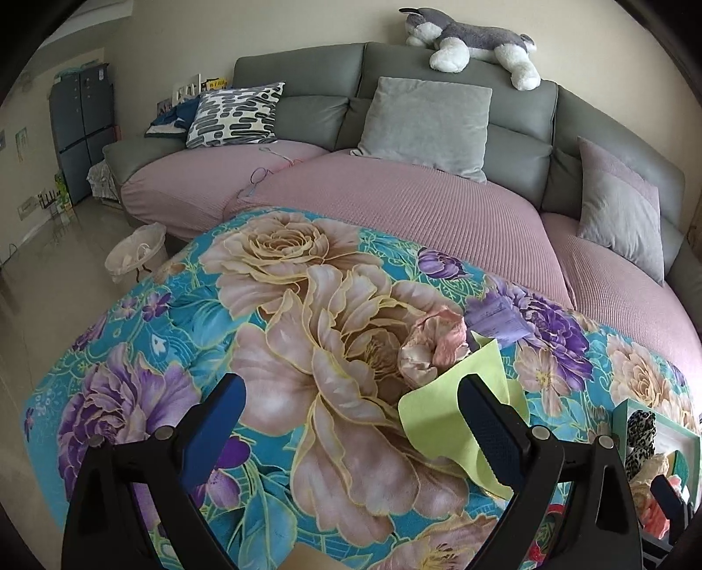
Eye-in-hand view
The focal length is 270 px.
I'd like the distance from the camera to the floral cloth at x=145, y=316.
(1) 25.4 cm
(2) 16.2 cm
1

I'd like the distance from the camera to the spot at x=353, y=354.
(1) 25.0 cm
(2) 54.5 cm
1

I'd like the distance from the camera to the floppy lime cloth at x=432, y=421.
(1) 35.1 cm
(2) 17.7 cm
2

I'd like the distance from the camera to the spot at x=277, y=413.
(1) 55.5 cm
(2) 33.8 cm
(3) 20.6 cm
3

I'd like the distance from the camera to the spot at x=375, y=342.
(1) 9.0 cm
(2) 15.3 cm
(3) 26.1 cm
3

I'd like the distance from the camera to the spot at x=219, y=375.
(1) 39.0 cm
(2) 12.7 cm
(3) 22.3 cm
3

